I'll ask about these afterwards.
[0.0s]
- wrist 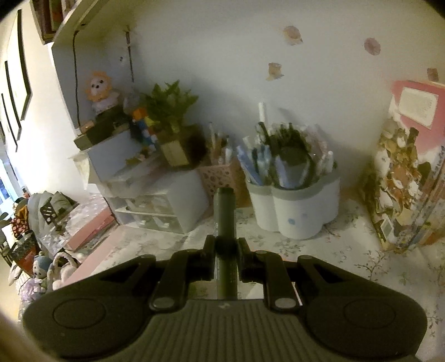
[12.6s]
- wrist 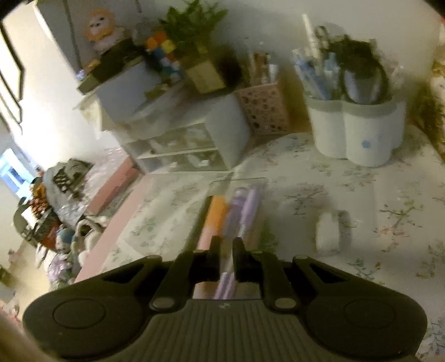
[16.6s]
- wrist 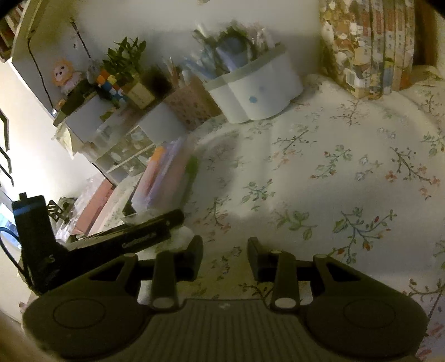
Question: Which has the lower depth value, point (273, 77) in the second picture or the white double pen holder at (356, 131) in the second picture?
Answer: The white double pen holder at (356, 131) in the second picture.

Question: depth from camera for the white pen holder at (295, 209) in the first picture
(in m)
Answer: 0.267 meters.

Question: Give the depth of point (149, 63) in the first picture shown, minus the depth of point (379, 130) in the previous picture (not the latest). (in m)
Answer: 0.207 meters.

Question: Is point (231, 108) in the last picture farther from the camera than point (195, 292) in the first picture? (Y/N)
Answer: Y.

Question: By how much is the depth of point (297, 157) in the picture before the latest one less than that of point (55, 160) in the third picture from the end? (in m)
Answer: 0.548 meters.

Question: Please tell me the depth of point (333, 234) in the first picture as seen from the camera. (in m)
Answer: 0.280 meters.

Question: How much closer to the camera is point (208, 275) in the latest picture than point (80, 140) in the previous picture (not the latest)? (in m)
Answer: 0.616 meters.

